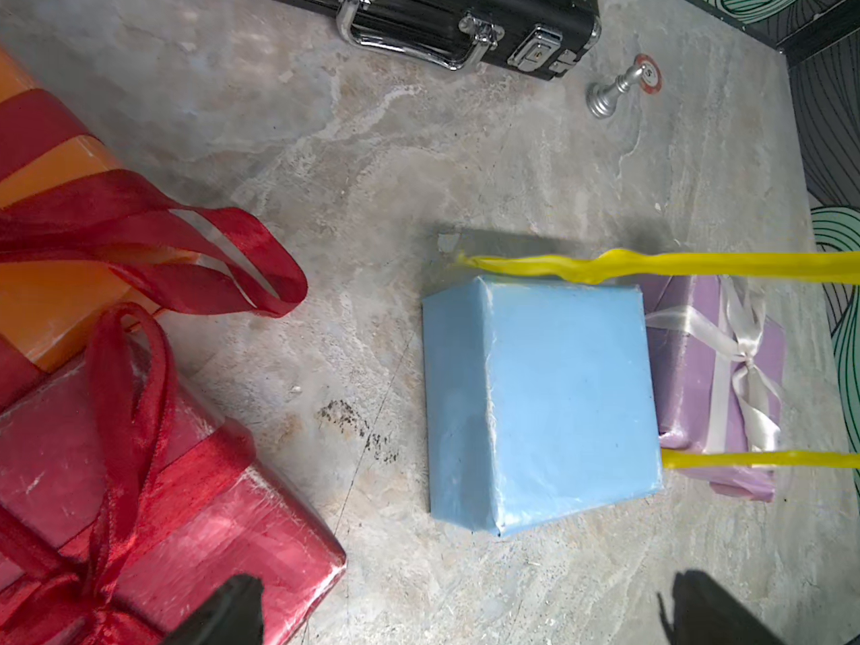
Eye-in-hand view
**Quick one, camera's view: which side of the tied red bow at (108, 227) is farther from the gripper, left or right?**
Left.

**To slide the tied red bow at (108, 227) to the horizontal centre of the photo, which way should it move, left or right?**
Right.

